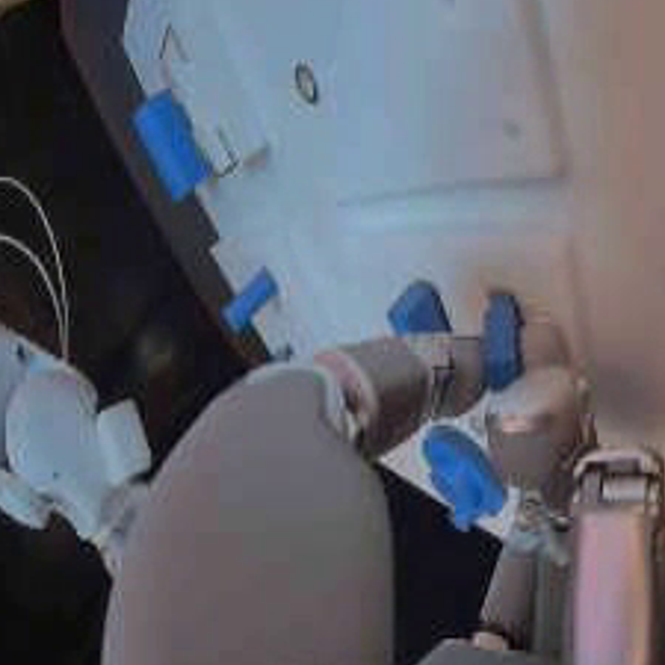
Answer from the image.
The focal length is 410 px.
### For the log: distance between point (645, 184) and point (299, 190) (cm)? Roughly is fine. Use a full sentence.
From point (645, 184) to point (299, 190) it is 16 cm.

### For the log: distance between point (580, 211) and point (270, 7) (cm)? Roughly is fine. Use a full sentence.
From point (580, 211) to point (270, 7) it is 13 cm.

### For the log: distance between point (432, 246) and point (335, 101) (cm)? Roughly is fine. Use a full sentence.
From point (432, 246) to point (335, 101) it is 5 cm.

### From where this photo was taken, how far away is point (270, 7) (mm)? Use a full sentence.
The estimated depth of point (270, 7) from the camera is 143 mm.

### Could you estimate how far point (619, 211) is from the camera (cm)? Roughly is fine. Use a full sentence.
Point (619, 211) appears at a camera distance of 8 cm.

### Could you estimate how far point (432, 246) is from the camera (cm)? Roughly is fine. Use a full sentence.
From the lens, point (432, 246) is about 14 cm away.

